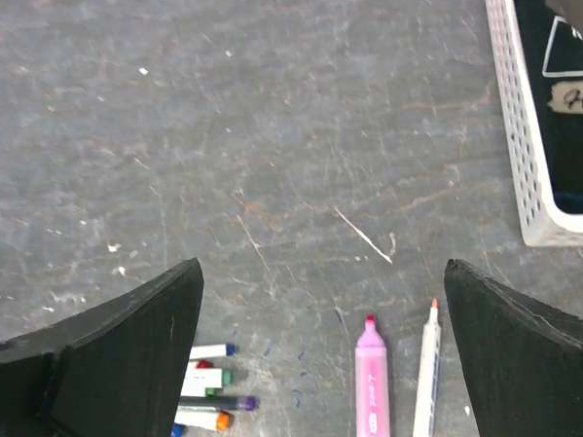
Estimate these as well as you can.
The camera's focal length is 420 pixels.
If I'm looking through this camera, how far away is the uncapped pink highlighter at [371, 384]?
(1) 496 millimetres (2) 297 millimetres (3) 178 millimetres
(2) 297 millimetres
How far does the camera sit from the spot at pixel [535, 16]?
(1) 148 millimetres (2) 286 millimetres
(2) 286 millimetres
quick q: the spot at pixel [1, 237] farther from cam than the uncapped white pen at [426, 375]?
(1) Yes (2) No
(1) Yes
Need depth of the spot at pixel [391, 38] from the camera.
(1) 604 millimetres (2) 289 millimetres (3) 418 millimetres (4) 872 millimetres
(3) 418 millimetres
When you look at this photo, can you tell me which of the two, the spot at pixel [464, 194] or the spot at pixel [450, 6], is positioned farther away from the camera that took it?
(1) the spot at pixel [464, 194] (2) the spot at pixel [450, 6]
(2) the spot at pixel [450, 6]
which one closer to camera, the spot at pixel [25, 357] or the spot at pixel [0, 310]?
(1) the spot at pixel [25, 357] (2) the spot at pixel [0, 310]
(1) the spot at pixel [25, 357]
For the log: distance between the spot at pixel [464, 194] and the uncapped pink highlighter at [371, 384]?
(1) 715 millimetres (2) 351 millimetres (3) 85 millimetres (4) 173 millimetres
(4) 173 millimetres
